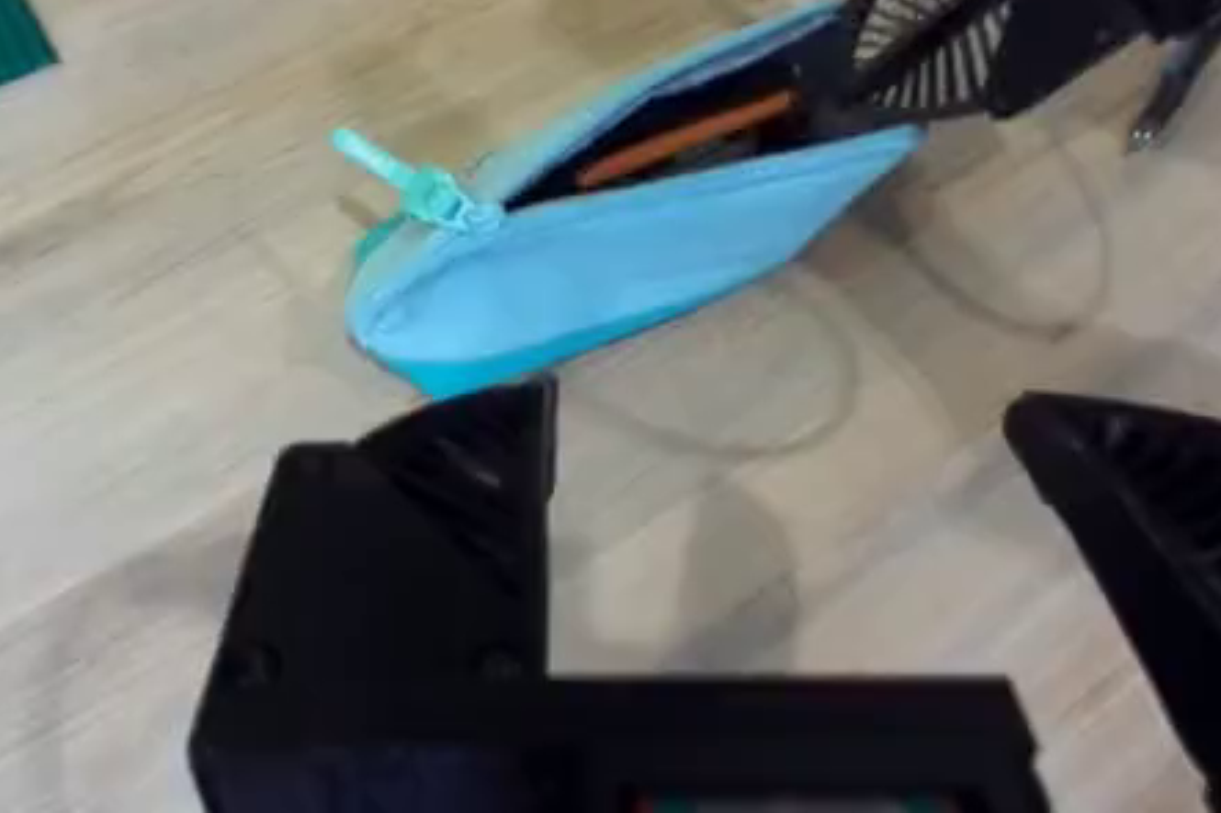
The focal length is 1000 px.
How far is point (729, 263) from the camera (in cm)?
39.2
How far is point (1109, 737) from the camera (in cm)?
42.0
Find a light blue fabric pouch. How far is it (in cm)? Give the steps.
Pixel: (505, 279)
Edges: (357, 274), (908, 126)
Apparent size = sqrt((908 - 357)**2 + (274 - 126)**2) = 571 px
True size ~ 21.2 cm
Distance from the camera = focal length * true size / apparent size = 1000 * 21.2 / 571 = 37.1 cm
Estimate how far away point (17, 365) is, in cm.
38.2
